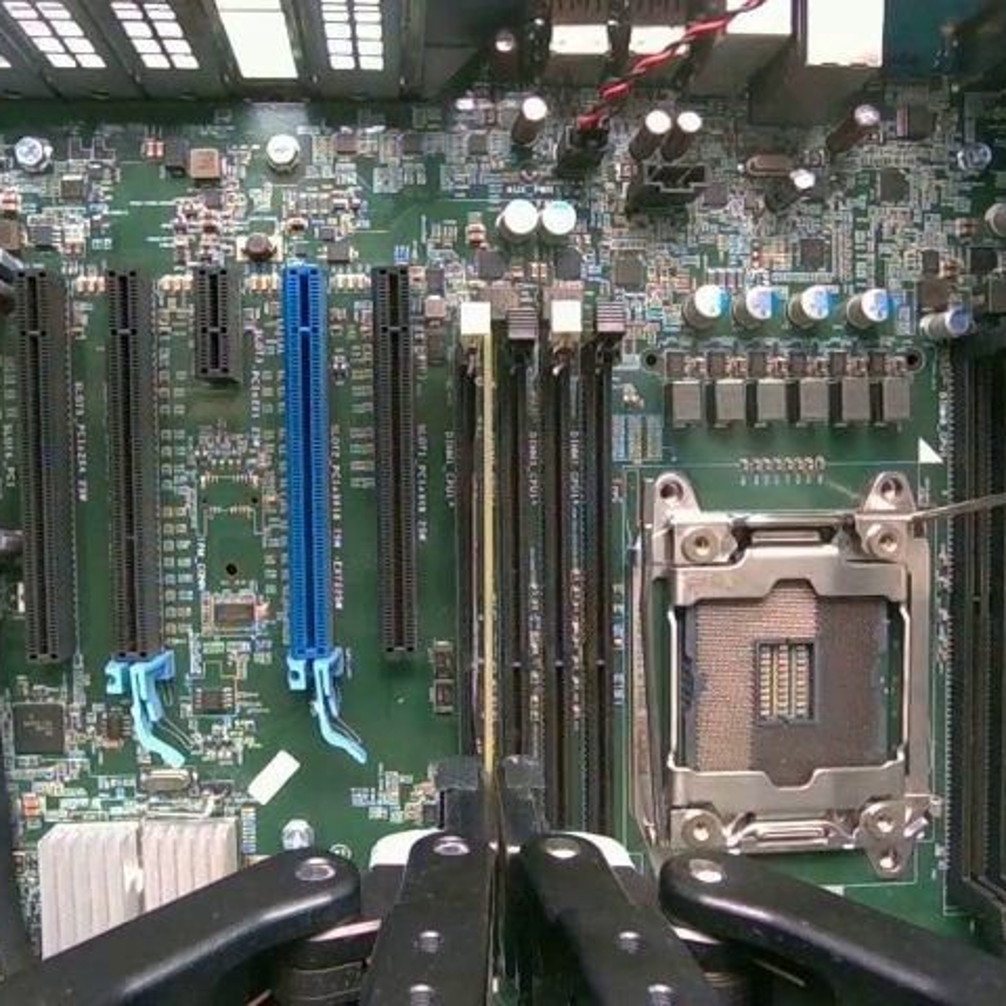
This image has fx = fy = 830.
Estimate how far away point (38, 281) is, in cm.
18.5
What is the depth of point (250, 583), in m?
0.198
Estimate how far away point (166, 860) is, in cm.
19.2
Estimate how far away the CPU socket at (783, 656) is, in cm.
20.4
